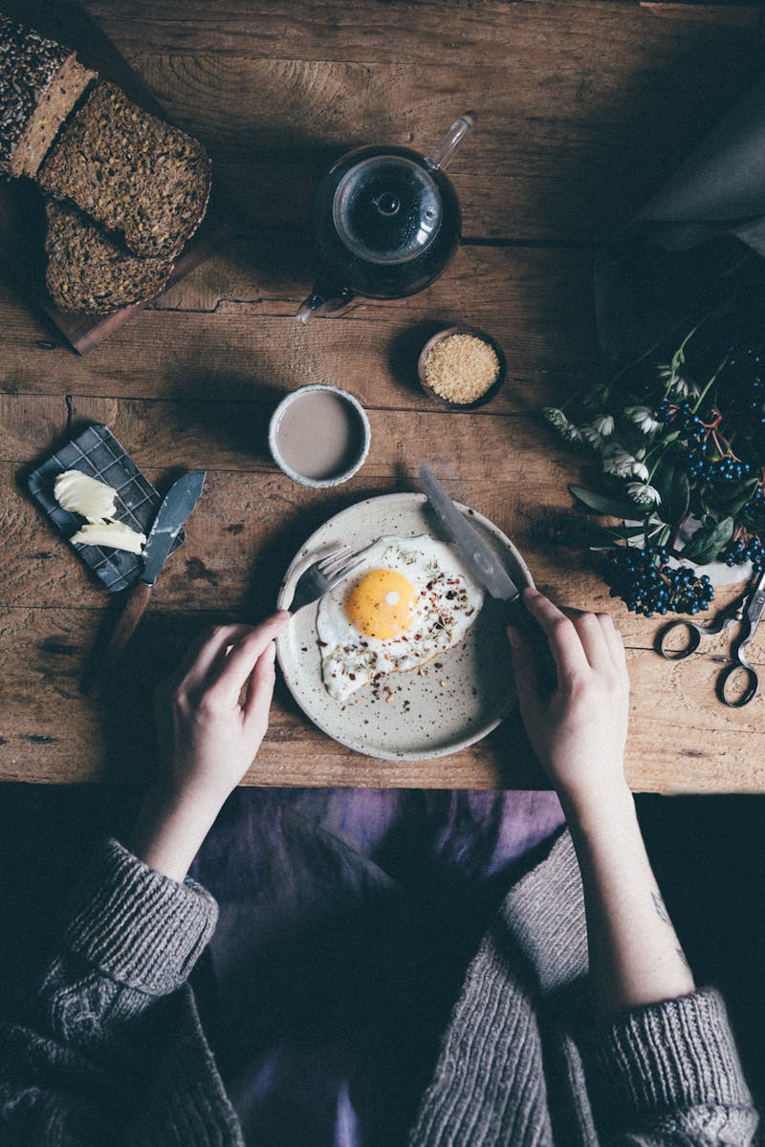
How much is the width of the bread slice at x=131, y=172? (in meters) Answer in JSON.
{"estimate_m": 0.125}
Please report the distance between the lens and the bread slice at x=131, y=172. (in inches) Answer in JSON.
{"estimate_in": 29.2}
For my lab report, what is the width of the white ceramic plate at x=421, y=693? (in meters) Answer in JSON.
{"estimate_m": 0.221}
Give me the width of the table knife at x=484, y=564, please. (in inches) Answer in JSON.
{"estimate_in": 1.0}
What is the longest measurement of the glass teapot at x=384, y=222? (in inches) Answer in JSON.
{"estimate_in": 7.8}
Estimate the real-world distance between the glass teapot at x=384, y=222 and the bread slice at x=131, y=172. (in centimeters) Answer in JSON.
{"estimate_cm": 19.7}
